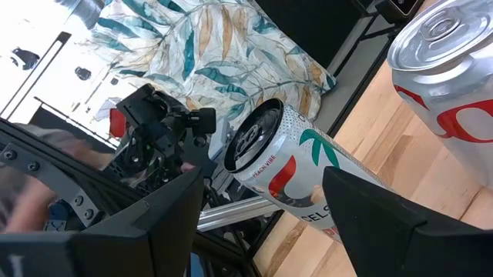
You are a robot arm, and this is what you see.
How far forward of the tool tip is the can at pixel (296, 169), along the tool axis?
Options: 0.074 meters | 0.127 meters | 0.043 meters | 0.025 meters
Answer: 0.025 meters
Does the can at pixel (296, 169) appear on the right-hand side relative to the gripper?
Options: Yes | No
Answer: Yes
